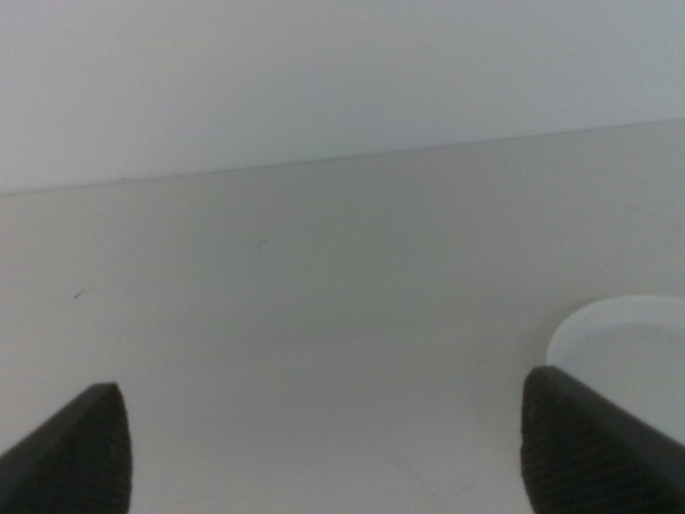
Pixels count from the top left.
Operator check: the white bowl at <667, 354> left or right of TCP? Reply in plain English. Compared with the jaws, the white bowl at <667, 354> is off to the right.
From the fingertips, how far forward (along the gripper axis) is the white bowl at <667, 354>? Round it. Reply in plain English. The white bowl at <667, 354> lies ahead of the gripper tips, along the gripper axis, by 12 in.
